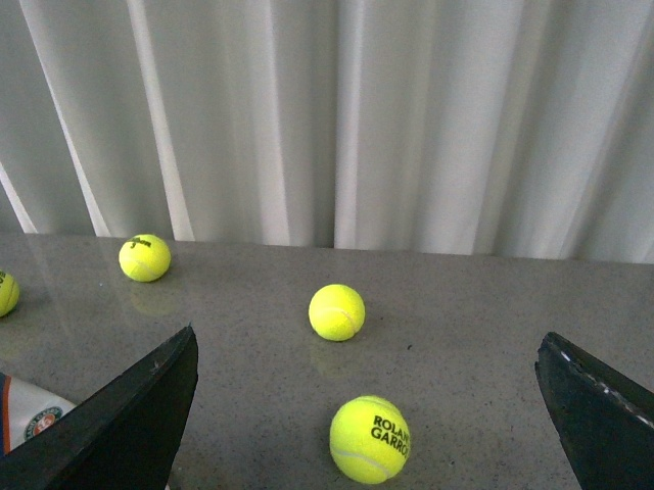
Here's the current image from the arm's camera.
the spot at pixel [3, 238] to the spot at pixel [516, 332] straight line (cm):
84.8
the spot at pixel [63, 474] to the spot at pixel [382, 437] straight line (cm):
30.0
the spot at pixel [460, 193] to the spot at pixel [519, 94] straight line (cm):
15.7
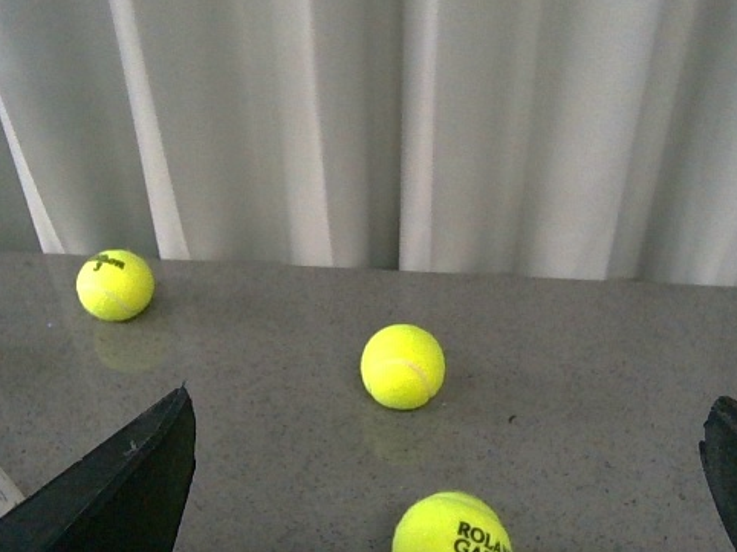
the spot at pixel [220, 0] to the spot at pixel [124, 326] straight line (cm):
32.9
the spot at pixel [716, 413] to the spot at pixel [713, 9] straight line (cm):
58.2
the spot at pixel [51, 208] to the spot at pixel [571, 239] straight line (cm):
58.2
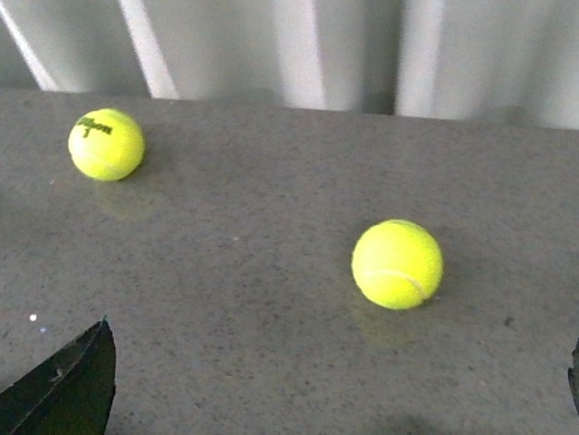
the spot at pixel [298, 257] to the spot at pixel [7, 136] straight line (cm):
37.4
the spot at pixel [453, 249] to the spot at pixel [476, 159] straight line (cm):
11.1
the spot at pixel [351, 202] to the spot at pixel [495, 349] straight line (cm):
17.9
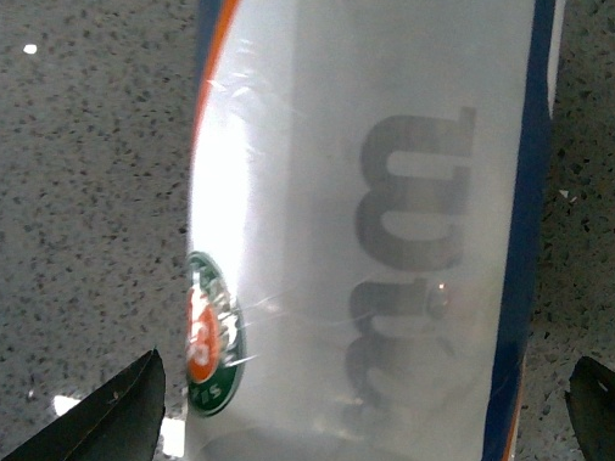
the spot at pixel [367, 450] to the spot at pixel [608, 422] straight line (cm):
4.5
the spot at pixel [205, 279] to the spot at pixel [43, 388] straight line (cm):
13.2
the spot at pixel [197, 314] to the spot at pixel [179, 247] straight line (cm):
7.7
